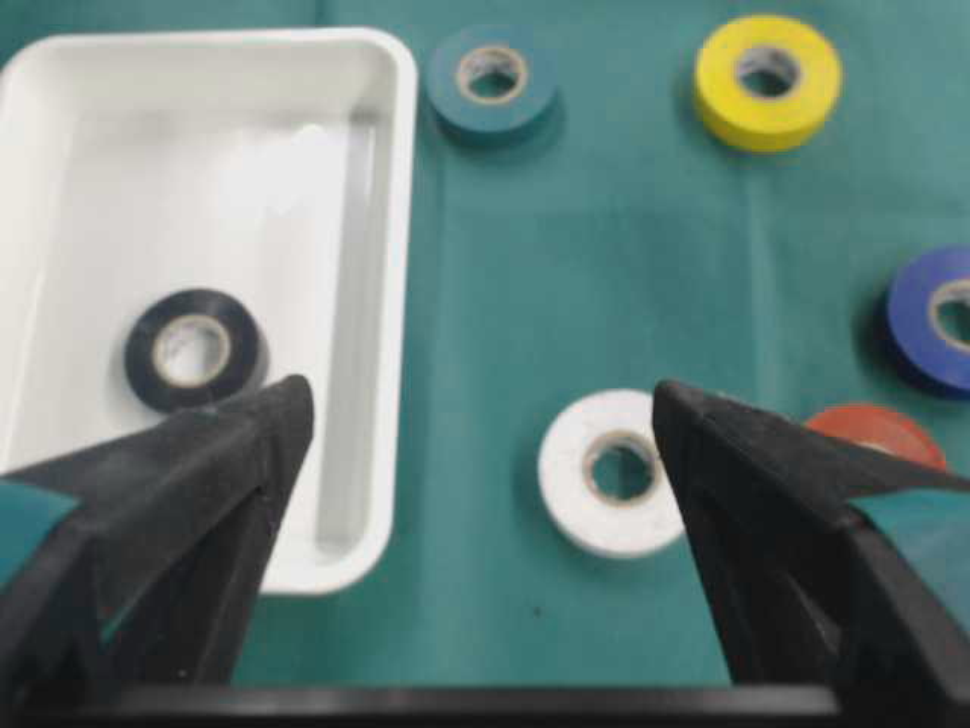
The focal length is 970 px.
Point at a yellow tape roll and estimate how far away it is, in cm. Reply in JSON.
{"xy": [776, 49], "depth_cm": 51.7}
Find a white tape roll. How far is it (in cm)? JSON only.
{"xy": [611, 527], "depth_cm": 43.6}
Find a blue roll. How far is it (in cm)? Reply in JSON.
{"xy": [479, 53], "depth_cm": 53.0}
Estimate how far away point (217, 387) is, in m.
0.465
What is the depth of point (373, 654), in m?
0.439
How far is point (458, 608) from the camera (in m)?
0.445
